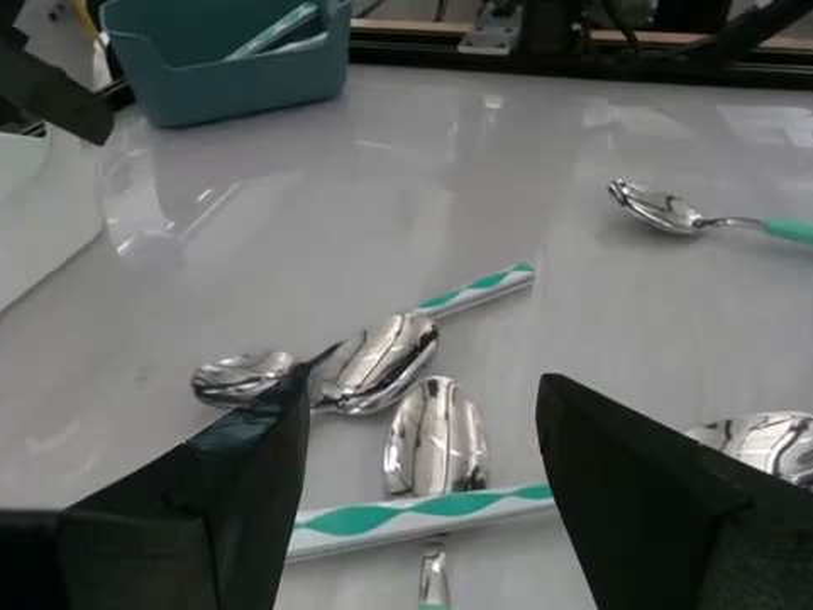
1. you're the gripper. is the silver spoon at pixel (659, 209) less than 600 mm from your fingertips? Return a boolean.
true
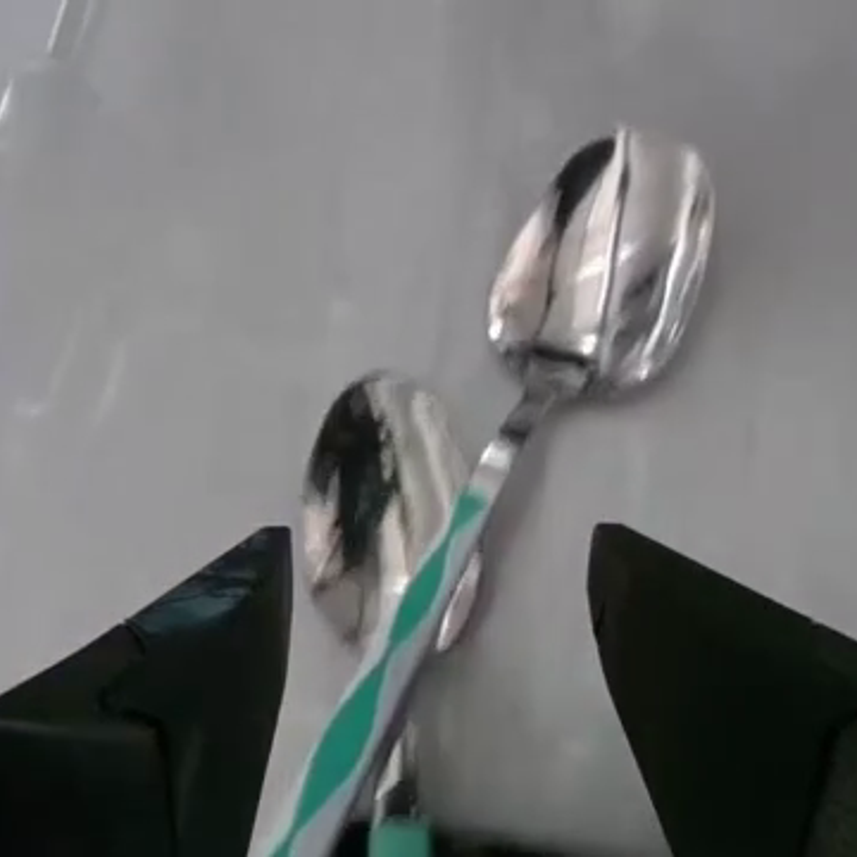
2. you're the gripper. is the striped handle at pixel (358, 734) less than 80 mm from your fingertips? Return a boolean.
true
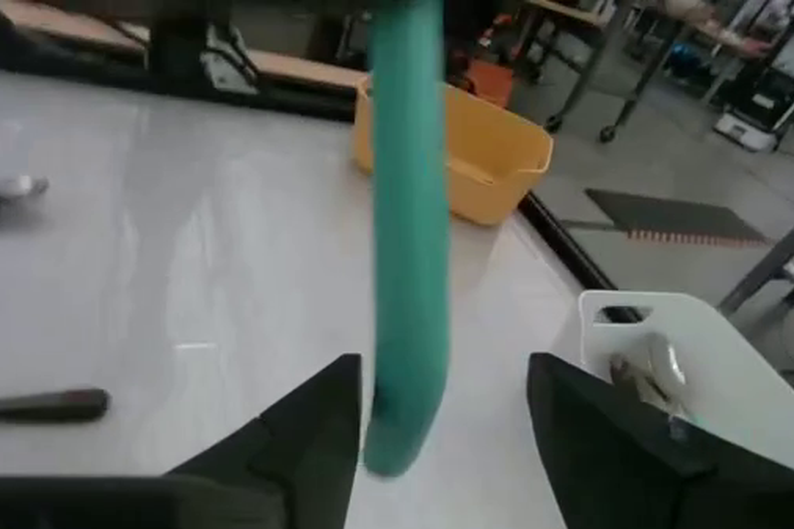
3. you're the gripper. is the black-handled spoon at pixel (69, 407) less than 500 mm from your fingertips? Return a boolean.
true
